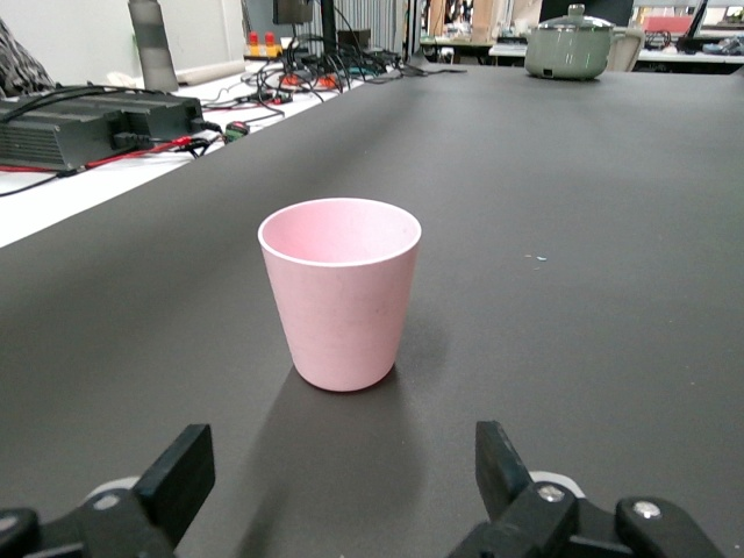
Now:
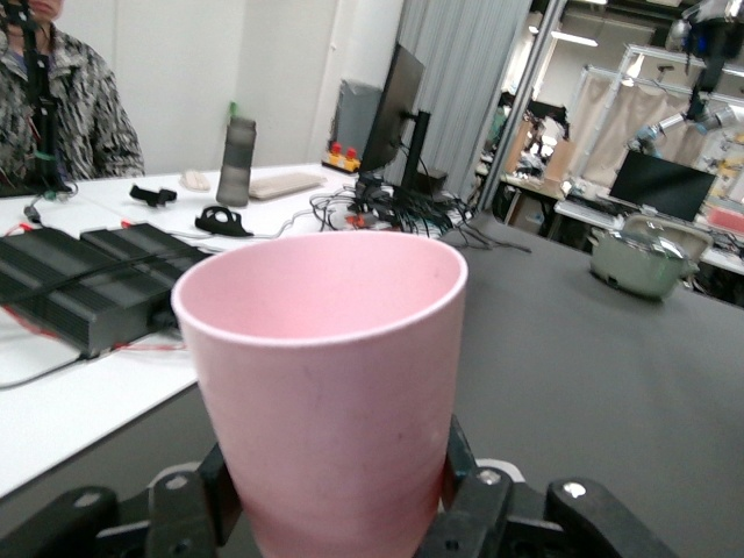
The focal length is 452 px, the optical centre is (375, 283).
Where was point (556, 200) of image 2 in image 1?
[489, 47]
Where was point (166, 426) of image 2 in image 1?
[154, 188]
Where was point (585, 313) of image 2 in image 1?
[524, 94]
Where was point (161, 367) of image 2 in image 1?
[135, 169]
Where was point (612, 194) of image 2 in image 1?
[540, 20]
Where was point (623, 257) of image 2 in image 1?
[553, 45]
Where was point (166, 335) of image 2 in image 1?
[133, 154]
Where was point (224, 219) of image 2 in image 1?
hidden
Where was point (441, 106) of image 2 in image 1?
out of view
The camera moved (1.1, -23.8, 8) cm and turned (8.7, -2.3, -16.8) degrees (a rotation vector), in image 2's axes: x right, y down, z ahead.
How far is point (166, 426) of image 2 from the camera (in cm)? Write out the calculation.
Same point in image 1: (154, 188)
Lens distortion: small
Corrected for the turn = (154, 188) rotated by (-8.7, 2.3, 16.8) degrees = (207, 204)
Parallax in y = 204 - 426 = -222 px
Pixels from centre = 204 - 283 = -79 px
Depth = (focal length * move down - pixels from centre * move ahead) / parallax = (452 * (-23.8) - (-79) * 8) / (-222) = (-10757.6 - (-632)) / (-222) = -10125.6 / (-222) = 45.6 cm
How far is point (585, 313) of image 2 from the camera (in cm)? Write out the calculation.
Same point in image 1: (524, 94)
Lens distortion: small
Corrected for the turn = (524, 94) rotated by (-8.7, 2.3, 16.8) degrees = (575, 218)
Parallax in y = 218 - 313 = -95 px
Pixels from centre = 218 - 283 = -65 px
Depth = (focal length * move down - pixels from centre * move ahead) / parallax = (452 * (-23.8) - (-65) * 8) / (-95) = (-10757.6 - (-520)) / (-95) = -10237.6 / (-95) = 107.8 cm
